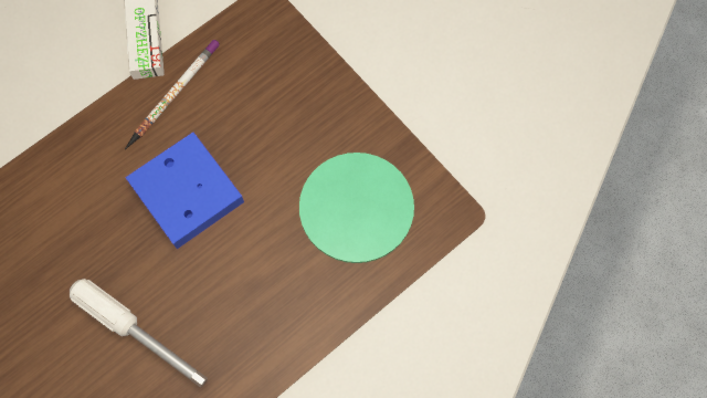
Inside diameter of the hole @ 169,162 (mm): 8
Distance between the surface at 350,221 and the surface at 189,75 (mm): 188
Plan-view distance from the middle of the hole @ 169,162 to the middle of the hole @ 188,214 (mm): 47
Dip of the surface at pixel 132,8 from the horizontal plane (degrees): 0
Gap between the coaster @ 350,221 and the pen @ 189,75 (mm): 135
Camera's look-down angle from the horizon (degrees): 71
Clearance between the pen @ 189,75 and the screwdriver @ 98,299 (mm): 112
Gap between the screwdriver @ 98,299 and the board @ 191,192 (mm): 59
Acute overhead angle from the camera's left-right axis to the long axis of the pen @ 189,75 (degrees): 55
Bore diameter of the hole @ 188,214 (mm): 7
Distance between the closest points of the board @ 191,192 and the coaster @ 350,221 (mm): 45
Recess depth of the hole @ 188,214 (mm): 10
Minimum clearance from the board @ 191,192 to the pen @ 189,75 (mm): 26
